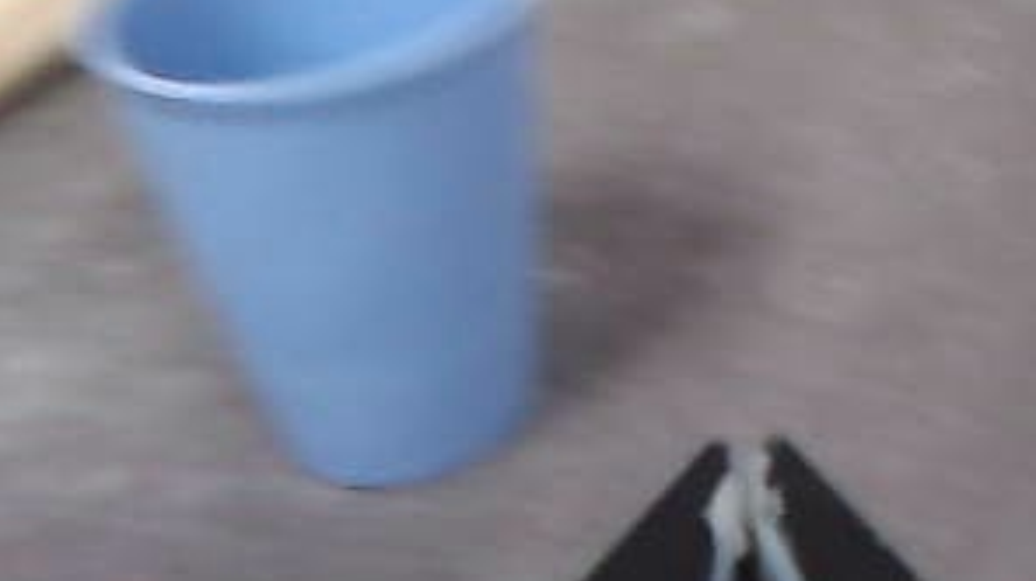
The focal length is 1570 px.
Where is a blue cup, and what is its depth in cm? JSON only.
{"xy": [337, 285], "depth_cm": 29.4}
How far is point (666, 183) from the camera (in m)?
0.42
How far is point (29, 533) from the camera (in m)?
0.33
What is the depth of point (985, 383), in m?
0.35
